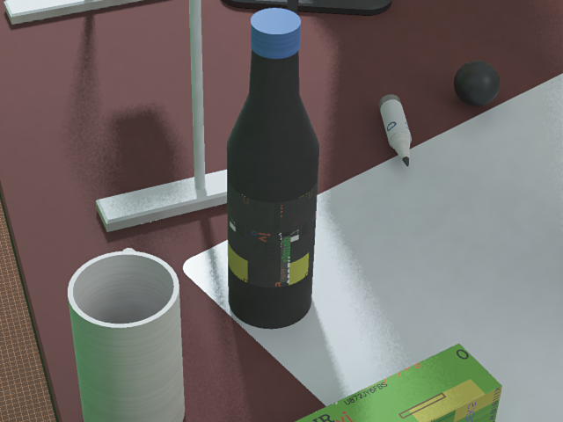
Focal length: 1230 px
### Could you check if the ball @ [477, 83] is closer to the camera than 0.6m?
No

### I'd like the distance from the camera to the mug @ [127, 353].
0.717m

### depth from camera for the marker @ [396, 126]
1.015m

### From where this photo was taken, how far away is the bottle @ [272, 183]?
0.775m

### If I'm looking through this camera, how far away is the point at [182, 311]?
0.871m

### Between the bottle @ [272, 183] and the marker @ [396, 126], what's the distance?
0.266m

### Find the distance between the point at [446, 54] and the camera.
1.135m

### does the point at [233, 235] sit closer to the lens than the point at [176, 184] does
Yes

